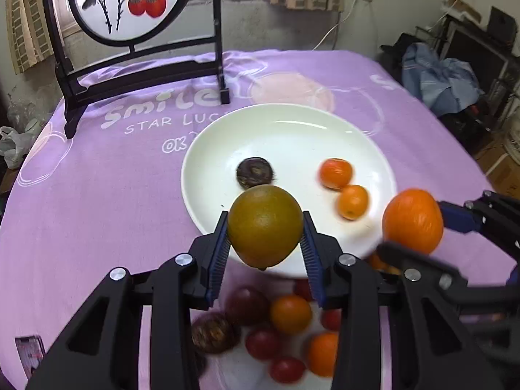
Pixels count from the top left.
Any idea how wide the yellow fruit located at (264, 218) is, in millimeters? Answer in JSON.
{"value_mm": 37}
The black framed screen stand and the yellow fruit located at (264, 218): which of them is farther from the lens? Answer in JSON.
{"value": "black framed screen stand"}
